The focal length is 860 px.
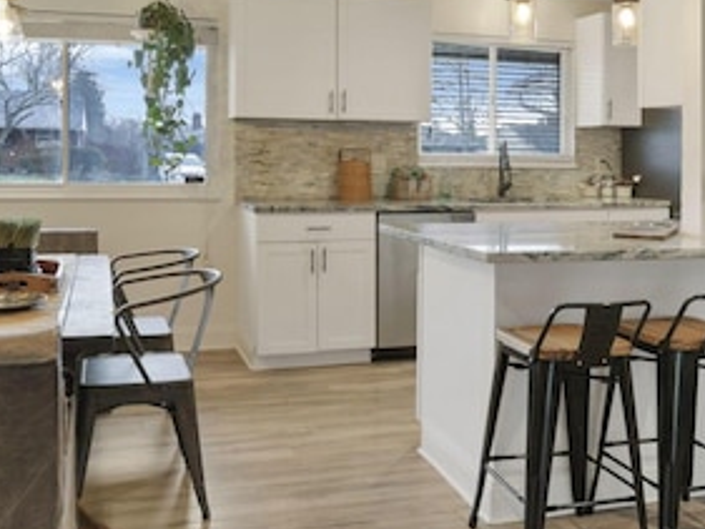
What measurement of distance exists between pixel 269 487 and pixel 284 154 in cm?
254

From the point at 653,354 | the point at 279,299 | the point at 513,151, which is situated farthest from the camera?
the point at 513,151

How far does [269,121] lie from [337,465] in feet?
8.08

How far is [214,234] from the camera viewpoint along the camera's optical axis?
203 inches

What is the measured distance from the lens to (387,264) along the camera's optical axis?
4.93 meters

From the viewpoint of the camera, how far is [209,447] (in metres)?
3.56

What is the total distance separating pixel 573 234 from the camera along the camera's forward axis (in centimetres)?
308

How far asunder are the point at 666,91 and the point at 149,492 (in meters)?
2.40

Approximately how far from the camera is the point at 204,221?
5.14m

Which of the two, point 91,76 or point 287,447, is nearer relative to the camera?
point 287,447

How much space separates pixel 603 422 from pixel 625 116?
333 centimetres

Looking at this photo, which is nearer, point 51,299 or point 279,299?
point 51,299

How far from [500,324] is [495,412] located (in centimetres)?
28

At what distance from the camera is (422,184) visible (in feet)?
17.7

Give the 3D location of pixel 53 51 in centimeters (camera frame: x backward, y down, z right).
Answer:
(-488, -124, -174)

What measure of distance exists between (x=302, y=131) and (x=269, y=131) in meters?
0.21

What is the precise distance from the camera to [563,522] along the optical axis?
2.90 meters

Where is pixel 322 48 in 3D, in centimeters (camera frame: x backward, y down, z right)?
(-491, -126, -18)

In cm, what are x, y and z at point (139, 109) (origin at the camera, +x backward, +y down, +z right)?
(-504, -93, -127)

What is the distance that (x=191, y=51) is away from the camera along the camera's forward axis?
4642 millimetres

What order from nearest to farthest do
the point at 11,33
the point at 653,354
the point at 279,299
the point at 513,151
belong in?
the point at 653,354 → the point at 11,33 → the point at 279,299 → the point at 513,151

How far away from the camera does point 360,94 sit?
16.5 feet

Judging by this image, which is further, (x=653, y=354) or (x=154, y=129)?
(x=154, y=129)
